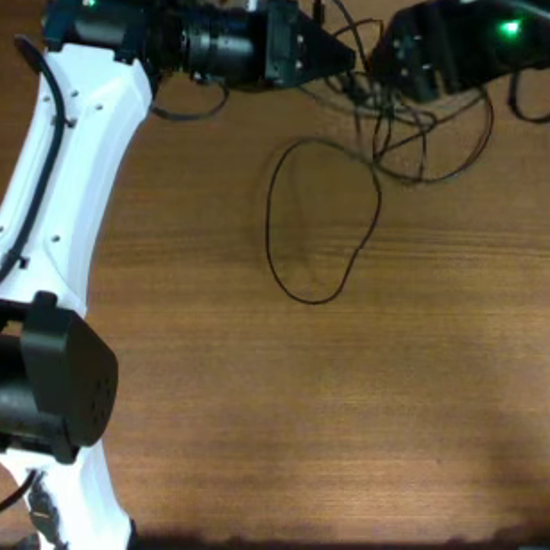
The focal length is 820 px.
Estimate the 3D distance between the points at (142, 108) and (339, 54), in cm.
21.3
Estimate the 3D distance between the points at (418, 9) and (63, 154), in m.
0.26
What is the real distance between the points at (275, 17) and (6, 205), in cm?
25.9
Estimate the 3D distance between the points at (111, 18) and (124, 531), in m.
0.42
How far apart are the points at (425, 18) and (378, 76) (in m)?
0.08
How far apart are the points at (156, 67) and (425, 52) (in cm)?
18.9
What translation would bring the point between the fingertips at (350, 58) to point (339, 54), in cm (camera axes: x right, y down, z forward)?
-1.0, -0.1, -1.1
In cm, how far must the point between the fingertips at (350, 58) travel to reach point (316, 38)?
3.9
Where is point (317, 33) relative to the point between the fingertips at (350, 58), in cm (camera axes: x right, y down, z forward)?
-2.8, -1.6, -2.6
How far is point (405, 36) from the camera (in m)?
0.57
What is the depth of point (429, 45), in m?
0.57
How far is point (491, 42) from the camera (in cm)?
55.0
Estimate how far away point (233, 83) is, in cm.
70.4
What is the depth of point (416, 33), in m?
0.56
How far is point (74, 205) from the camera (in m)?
0.49
